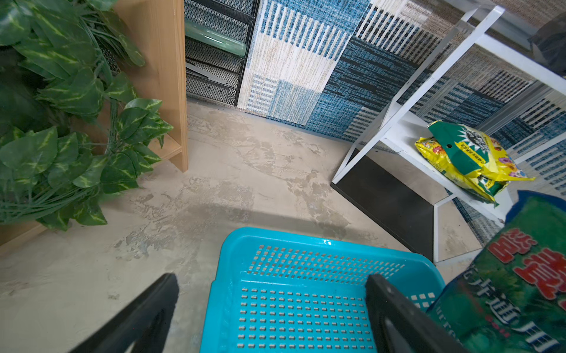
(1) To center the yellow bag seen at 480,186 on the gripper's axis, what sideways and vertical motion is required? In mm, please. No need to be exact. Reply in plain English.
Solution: It's 341 mm to the right and 81 mm down in the gripper's frame.
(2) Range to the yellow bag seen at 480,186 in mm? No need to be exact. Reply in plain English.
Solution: It's roughly 327 mm from the lens.
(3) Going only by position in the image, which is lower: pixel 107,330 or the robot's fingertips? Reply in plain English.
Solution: Pixel 107,330 is lower in the image.
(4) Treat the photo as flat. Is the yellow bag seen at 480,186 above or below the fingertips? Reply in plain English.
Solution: The yellow bag seen at 480,186 appears above the fingertips in the photo.
